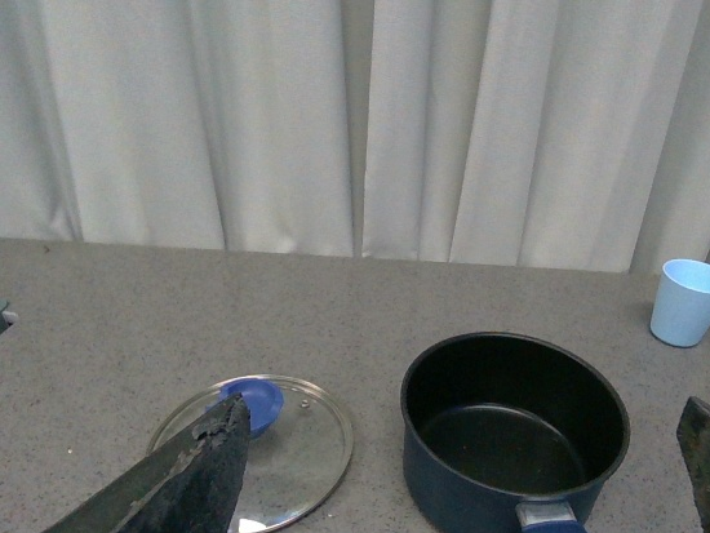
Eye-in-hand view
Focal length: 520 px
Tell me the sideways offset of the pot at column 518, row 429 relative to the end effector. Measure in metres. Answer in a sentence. With respect to the gripper tips, the lateral displacement of the pot at column 518, row 429 is 0.086 metres right.
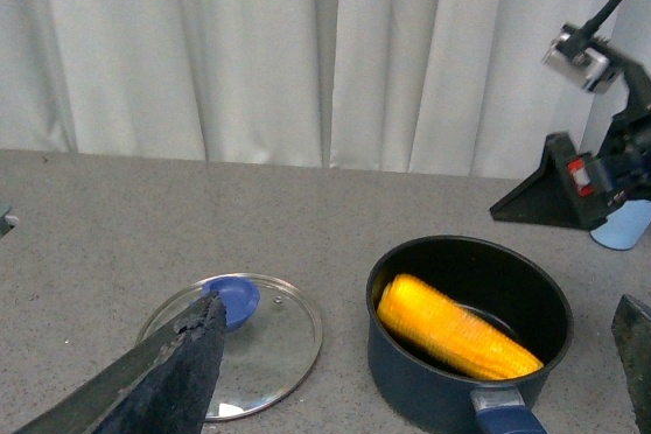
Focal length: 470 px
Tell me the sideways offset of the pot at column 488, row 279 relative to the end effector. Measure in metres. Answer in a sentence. With respect to the gripper tips, the lateral displacement of the pot at column 488, row 279 is 0.103 metres right.
